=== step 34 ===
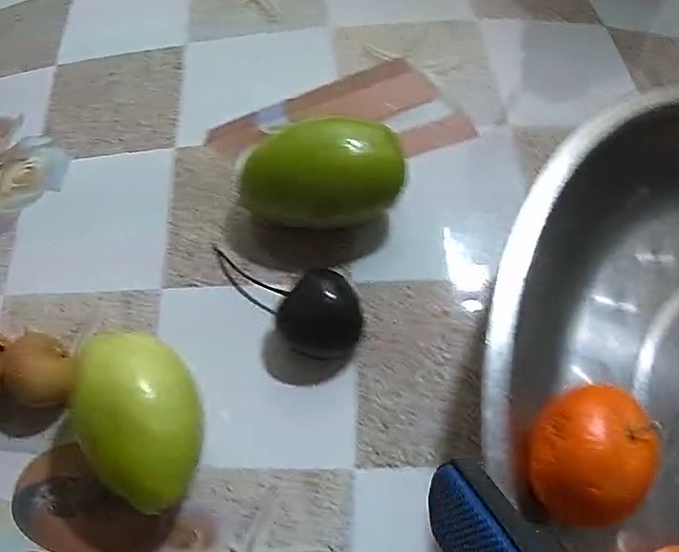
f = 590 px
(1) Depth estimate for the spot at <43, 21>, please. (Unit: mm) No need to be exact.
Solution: 264 millimetres
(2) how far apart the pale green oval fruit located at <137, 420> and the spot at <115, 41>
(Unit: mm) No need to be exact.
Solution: 194 millimetres
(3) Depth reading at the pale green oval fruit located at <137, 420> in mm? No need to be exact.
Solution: 145 millimetres
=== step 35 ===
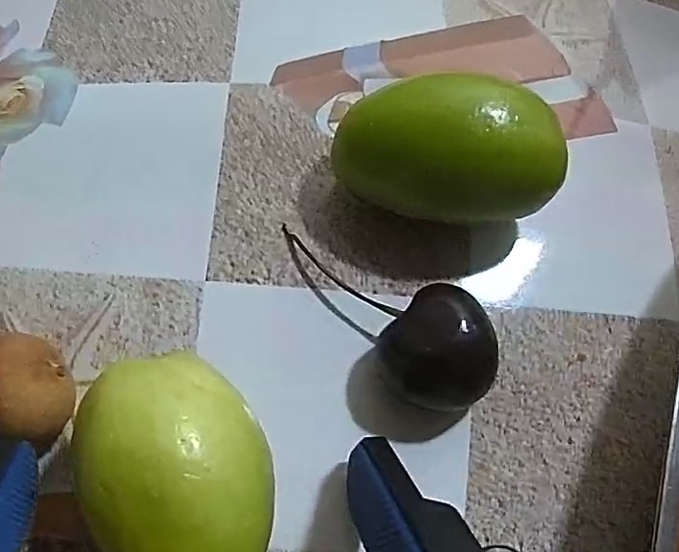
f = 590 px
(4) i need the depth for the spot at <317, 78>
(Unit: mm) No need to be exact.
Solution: 164 millimetres
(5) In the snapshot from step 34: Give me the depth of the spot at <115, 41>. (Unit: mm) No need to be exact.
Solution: 252 millimetres
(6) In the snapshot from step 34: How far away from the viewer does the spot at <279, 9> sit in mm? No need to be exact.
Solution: 253 millimetres
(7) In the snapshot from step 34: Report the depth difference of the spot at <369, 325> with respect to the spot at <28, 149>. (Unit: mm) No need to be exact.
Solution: -37 millimetres
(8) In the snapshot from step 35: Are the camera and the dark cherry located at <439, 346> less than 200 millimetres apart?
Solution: yep
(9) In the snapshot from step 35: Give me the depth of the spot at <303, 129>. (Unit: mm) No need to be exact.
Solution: 158 millimetres
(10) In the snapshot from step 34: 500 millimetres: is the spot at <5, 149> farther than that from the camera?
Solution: nope
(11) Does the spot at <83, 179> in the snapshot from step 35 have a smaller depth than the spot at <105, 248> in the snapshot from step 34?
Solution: yep
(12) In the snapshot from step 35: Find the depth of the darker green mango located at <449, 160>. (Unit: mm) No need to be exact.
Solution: 126 millimetres
